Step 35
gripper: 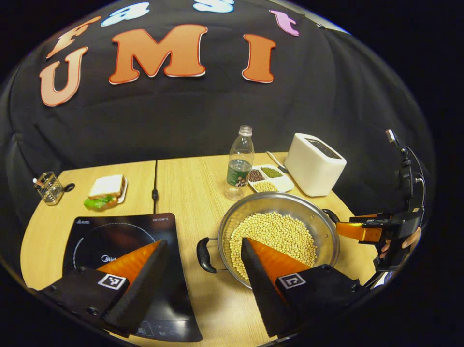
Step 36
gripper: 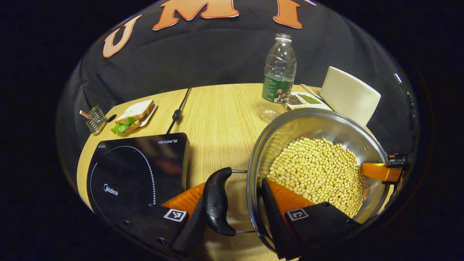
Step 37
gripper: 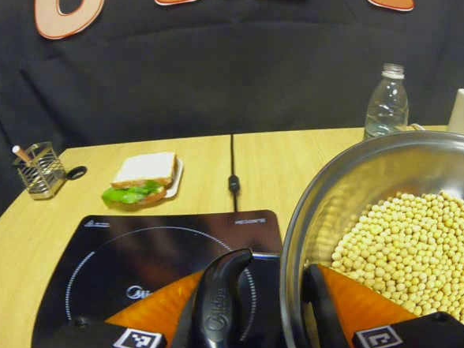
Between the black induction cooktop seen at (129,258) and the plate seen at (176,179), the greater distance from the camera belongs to the plate.
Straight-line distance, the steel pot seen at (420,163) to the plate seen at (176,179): 15.7 in.
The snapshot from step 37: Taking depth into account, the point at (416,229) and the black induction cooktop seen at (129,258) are 11.8 in apart.
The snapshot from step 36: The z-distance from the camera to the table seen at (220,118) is 12.0 in.
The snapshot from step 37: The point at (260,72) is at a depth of 21.9 in.
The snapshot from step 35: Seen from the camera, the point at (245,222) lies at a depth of 14.4 in.
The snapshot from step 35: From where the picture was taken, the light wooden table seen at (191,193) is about 18.7 in away.
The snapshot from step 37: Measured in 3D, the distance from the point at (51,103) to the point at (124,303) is 29.7 in.
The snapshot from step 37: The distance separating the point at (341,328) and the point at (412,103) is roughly 29.7 in.
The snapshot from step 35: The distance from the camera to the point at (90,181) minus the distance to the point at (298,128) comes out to -13.1 in.
